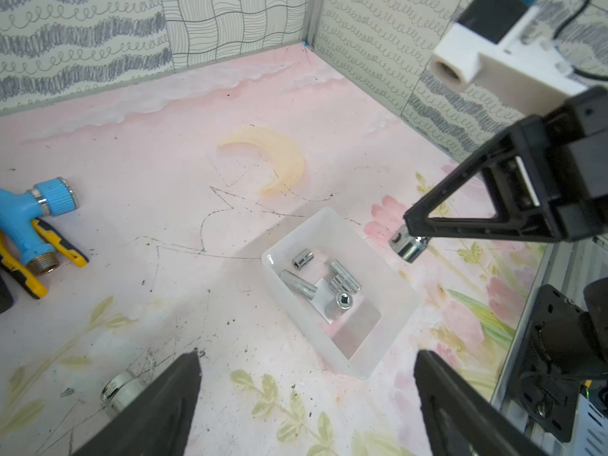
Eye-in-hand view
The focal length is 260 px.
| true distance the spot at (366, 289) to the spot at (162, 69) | 55.6 cm |
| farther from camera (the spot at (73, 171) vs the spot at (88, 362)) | The spot at (73, 171) |
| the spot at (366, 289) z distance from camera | 34.4 cm |
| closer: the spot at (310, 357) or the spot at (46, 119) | The spot at (310, 357) |
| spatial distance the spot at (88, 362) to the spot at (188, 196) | 20.5 cm |
